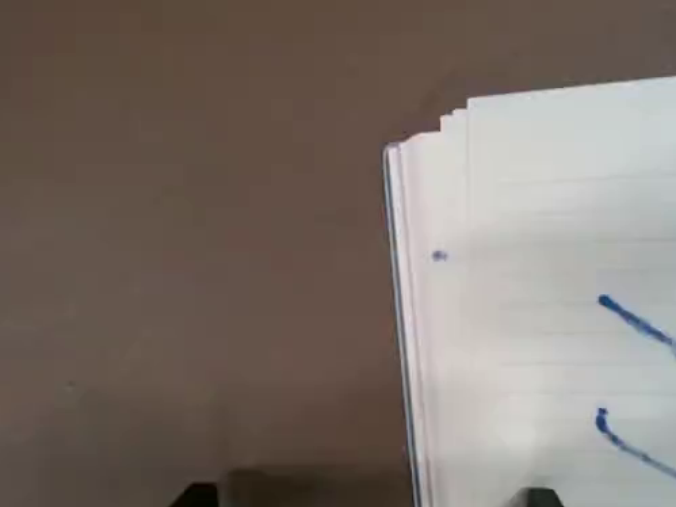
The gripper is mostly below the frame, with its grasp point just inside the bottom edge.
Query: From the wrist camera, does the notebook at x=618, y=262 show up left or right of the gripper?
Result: right
